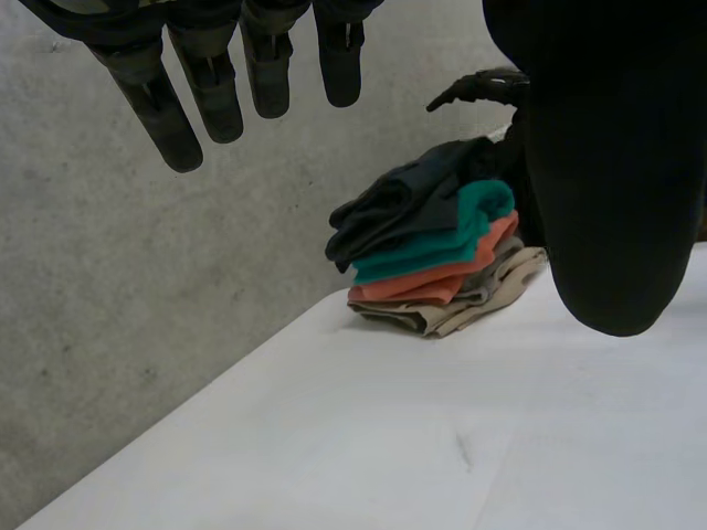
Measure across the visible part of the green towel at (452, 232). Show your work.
Actual size ≈ 21.6 cm
Edge pixels: (386, 279), (511, 192)
Size in pixels = √((511 - 386)² + (279 - 192)²) = 152 px
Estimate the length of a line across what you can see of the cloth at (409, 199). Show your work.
Actual size ≈ 8.5 cm
Edge pixels: (394, 170), (426, 230)
Size in pixels = √((426 - 394)² + (230 - 170)²) = 68 px
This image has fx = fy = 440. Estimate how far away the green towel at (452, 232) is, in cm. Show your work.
Distance = focal length × actual size / size in pixels = 440 × 21.6 / 152 = 62.5 cm
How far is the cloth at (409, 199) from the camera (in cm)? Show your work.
Distance = focal length × actual size / size in pixels = 440 × 8.5 / 68 = 55.0 cm
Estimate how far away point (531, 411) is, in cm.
38.6
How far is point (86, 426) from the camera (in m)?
0.602
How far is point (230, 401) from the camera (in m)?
0.638
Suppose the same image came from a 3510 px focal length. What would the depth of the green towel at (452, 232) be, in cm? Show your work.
Distance = focal length × actual size / size in pixels = 3510 × 21.6 / 152 = 498.8 cm
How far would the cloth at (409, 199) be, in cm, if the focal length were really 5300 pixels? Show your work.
Distance = focal length × actual size / size in pixels = 5300 × 8.5 / 68 = 662.5 cm
